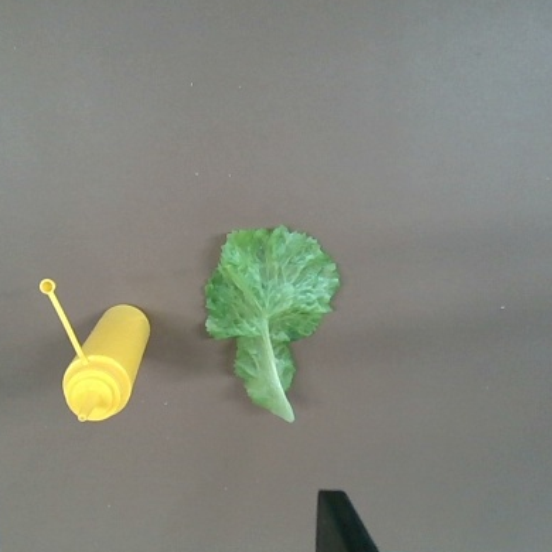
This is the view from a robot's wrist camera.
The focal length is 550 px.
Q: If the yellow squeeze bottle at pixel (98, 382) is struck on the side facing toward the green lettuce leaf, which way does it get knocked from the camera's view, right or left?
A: left
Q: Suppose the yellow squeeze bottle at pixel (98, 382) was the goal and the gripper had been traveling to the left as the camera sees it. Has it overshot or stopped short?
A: stopped short
